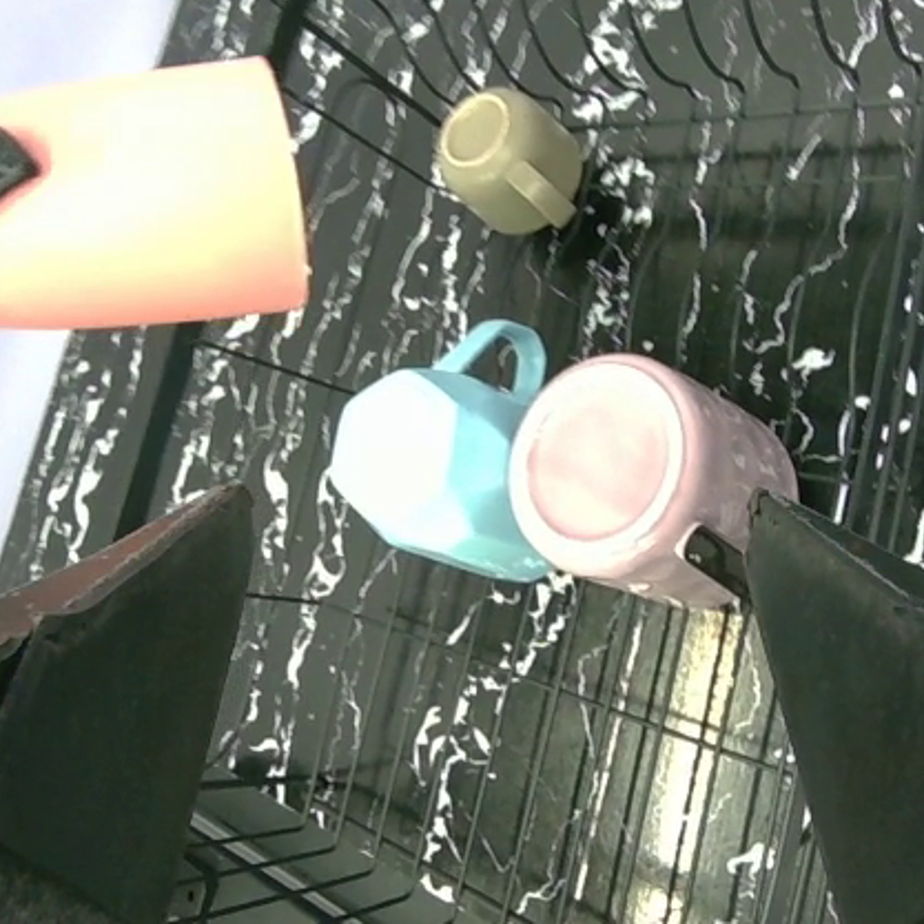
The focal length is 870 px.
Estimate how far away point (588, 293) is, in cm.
46.6
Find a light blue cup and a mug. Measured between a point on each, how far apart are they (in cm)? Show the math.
Light blue cup: at (422, 448), depth ~ 32.9 cm
Mug: at (506, 158), depth ~ 42.3 cm
Difference across the image ~ 14.0 cm
Depth difference = 42.3 - 32.9 = 9.4 cm
Total distance = sqrt(difference across the image**2 + depth difference**2) = sqrt(14.0**2 + 9.4**2) = 16.9 cm
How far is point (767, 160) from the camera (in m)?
0.427
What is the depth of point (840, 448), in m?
0.372
